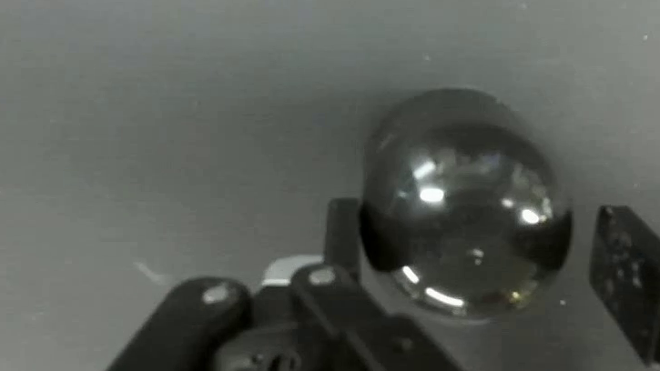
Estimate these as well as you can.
Prompt: How far is the point at [567, 12] from where the picture was taken?
Response: approx. 17.5 cm

Prompt: Of the point at [548, 15] and the point at [96, 183], which is a longer way from the camera?
Response: the point at [96, 183]

Prompt: For the log: distance between the point at [482, 216] and the point at [273, 98]?
Response: approx. 7.5 cm

Prompt: How far from the point at [166, 179] is the point at [548, 15]?
Response: approx. 12.0 cm

Prompt: Find the distance between the point at [166, 179] and the camera.
Response: approx. 20.3 cm

Prompt: camera to the point at [273, 98] distance pls
Response: approx. 19.1 cm

